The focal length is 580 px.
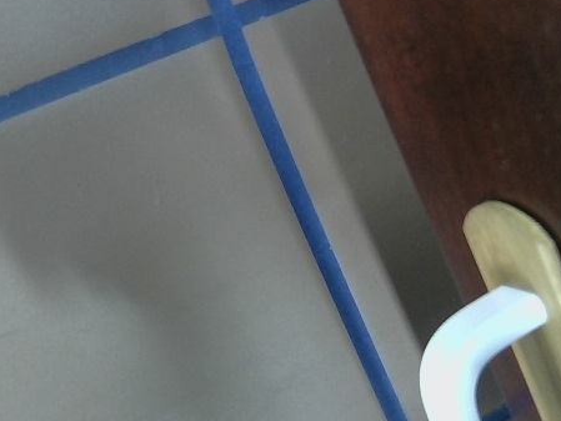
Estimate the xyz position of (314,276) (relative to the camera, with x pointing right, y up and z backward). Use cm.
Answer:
(1.6, -3.2, -27.9)

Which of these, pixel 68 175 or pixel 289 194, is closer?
pixel 68 175

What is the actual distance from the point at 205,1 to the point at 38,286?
145mm

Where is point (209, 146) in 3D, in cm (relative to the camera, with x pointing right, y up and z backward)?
(-3.2, 2.9, -26.5)

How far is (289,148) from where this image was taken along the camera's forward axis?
27.5 cm

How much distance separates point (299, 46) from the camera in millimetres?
275

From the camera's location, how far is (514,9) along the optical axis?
0.124 metres

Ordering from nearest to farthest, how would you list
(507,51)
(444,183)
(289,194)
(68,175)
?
(507,51) < (444,183) < (68,175) < (289,194)

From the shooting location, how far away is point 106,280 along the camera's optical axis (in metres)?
0.255

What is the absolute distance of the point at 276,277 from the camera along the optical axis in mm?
274

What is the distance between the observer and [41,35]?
247mm

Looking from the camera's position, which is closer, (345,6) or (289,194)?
(345,6)

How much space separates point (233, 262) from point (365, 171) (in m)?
0.078

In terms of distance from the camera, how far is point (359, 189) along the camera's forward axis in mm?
284

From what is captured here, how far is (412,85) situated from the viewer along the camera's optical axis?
168 millimetres

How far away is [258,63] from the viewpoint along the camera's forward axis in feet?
0.886

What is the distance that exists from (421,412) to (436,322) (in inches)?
1.87

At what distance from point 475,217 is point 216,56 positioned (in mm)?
154

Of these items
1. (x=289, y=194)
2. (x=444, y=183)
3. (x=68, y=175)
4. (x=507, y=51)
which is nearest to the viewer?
(x=507, y=51)

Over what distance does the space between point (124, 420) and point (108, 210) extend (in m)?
0.095

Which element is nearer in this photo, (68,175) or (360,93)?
(68,175)

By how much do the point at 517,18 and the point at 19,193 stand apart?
8.03 inches

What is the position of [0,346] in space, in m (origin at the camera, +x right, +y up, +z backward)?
(-0.120, -0.058, -0.245)
